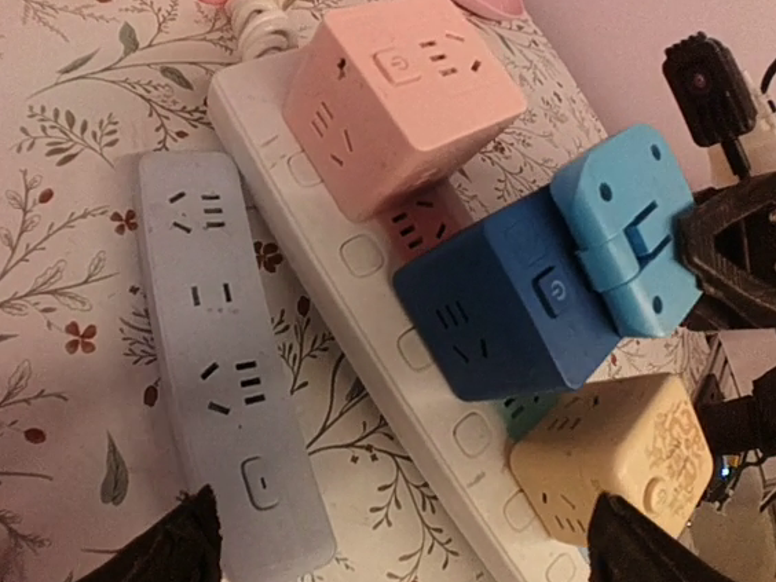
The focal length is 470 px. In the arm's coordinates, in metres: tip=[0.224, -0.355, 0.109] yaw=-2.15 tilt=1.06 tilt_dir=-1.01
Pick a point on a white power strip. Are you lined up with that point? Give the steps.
White power strip: pixel (224, 387)
Where the gripper would land if lowered vertically: (280, 515)
Offset right in the picture ≈ -0.023 m
Offset up in the picture ≈ 0.043 m
Picture right, in the arm's axes = (cos(yaw), sin(yaw)) = (cos(-2.15), sin(-2.15)) = (-0.547, -0.837)
Picture up, in the arm's axes = (-sin(yaw), cos(yaw)) = (0.837, -0.547)
Move = offset right × picture right + offset up × picture up = -0.023 × (-0.547, -0.837) + 0.043 × (0.837, -0.547) = (0.049, -0.004) m
Goal = tip + move = (0.224, -0.355) + (0.049, -0.004) = (0.273, -0.359) m
Distance to move = √(0.049² + (-0.004)²) = 0.049 m
Lined up (within 0.02 m)? 0.049 ≥ 0.02, so no
